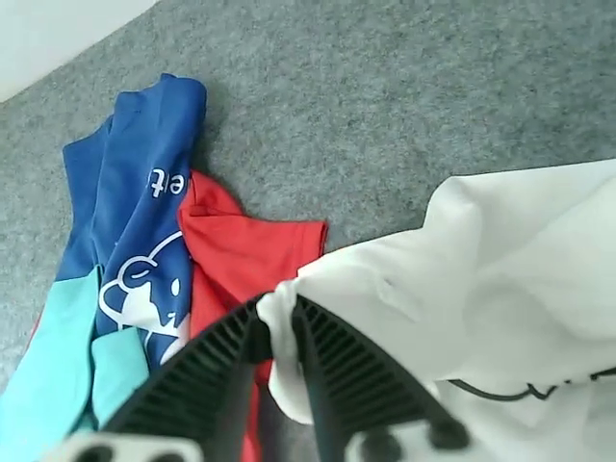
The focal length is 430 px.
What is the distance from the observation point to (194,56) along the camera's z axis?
0.37 meters

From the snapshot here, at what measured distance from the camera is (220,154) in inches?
12.80

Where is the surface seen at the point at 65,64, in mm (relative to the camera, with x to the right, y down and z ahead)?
(-249, -173, 452)

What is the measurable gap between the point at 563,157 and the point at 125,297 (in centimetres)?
26.4

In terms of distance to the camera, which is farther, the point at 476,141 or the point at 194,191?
the point at 194,191

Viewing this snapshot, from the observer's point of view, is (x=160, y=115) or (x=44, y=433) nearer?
(x=44, y=433)

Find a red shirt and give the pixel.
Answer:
[241, 250]

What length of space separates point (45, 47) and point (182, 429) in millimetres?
478

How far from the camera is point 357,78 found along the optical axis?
0.977ft

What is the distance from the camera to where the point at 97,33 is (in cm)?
43.4

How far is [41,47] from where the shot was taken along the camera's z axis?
0.43 metres

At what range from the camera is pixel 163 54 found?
392 mm

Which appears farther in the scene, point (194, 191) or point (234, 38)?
point (234, 38)

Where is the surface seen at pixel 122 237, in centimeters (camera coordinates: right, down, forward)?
(-11.7, 0.3, 27.7)

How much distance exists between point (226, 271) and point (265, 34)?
0.20 metres

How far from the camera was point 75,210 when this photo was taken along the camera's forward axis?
0.36 metres

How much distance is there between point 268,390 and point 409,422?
0.610 feet

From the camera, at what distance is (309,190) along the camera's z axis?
0.28 metres
